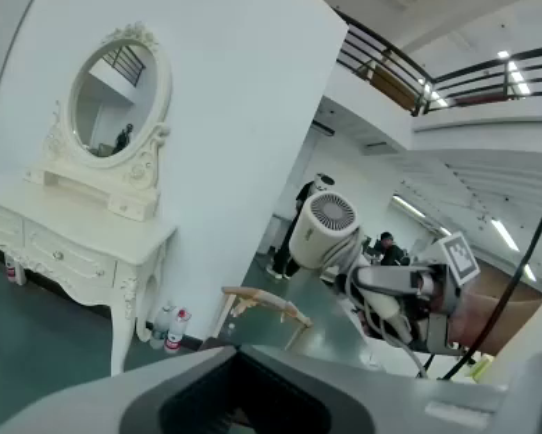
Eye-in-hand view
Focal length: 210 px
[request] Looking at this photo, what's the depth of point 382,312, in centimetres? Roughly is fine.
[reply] 24cm from the camera.
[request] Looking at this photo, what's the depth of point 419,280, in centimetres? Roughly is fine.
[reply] 23cm from the camera.
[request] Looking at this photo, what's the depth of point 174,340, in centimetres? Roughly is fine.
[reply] 96cm from the camera.
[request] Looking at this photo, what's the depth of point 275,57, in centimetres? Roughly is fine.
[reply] 90cm from the camera.
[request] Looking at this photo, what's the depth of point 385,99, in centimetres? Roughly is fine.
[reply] 263cm from the camera.
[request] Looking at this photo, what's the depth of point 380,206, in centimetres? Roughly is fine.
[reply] 415cm from the camera.
